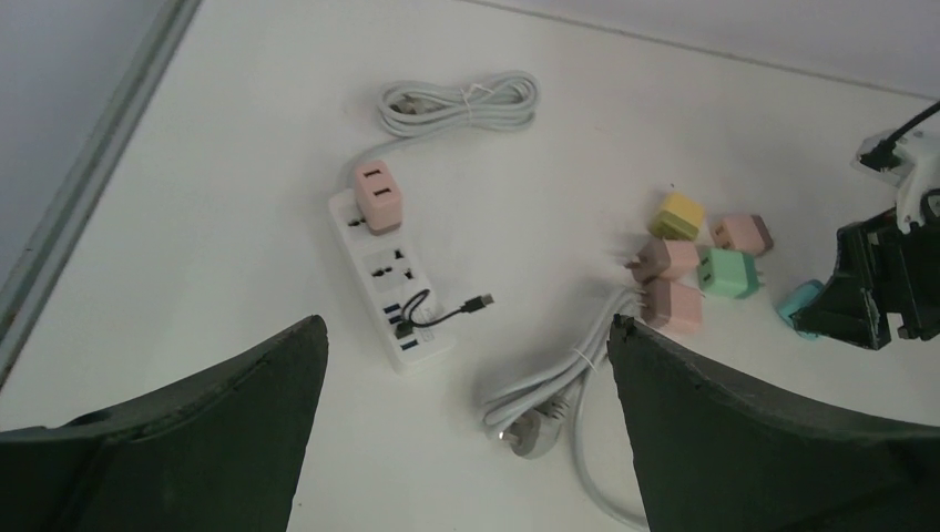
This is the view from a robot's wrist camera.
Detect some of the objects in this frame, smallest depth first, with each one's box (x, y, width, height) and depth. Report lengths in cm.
black USB cable: [859, 102, 81, 70], 34.6 cm
black USB cable: [396, 289, 98, 50], 35.2 cm
pink power adapter: [354, 161, 49, 74], 35.3 cm
coiled white power cable: [484, 288, 164, 243], 35.7 cm
white power strip: [329, 188, 127, 187], 37.6 cm
pink power adapter: [641, 278, 61, 57], 41.3 cm
pink power adapter: [626, 238, 73, 45], 42.1 cm
green power adapter: [697, 248, 65, 51], 44.2 cm
coiled white power cable: [350, 71, 190, 99], 45.9 cm
pink power adapter: [712, 214, 62, 42], 47.0 cm

